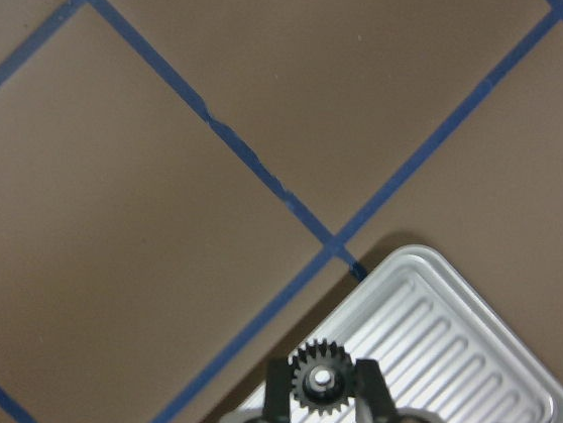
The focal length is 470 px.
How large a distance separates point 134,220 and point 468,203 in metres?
0.24

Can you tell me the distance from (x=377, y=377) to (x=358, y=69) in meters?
0.25

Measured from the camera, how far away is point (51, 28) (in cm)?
31.7

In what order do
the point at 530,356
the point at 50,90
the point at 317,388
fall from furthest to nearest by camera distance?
the point at 530,356 → the point at 50,90 → the point at 317,388

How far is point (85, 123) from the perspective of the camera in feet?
1.05

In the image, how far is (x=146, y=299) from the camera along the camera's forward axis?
1.082 ft

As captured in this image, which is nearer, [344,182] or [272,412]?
[272,412]

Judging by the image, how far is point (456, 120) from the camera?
0.34m

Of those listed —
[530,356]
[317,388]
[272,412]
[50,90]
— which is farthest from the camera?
[530,356]

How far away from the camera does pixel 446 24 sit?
336 mm

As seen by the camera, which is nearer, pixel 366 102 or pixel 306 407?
pixel 306 407

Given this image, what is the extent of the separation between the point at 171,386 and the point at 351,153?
0.689 ft

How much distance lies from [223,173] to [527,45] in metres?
0.24

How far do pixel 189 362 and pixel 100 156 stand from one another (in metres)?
0.16

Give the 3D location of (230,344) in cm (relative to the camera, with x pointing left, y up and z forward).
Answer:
(3.7, -9.6, 33.5)

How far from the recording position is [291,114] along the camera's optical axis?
1.086 feet

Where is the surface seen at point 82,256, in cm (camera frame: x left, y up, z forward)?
(13.7, -3.1, 32.5)

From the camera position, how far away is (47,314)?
325 mm

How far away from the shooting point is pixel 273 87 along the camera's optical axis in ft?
1.08

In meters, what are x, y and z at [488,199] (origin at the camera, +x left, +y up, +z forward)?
(-0.153, 0.009, 0.345)

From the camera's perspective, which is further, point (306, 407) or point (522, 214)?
point (522, 214)

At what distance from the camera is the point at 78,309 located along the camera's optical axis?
1.072ft

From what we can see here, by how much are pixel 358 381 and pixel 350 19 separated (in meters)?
0.27
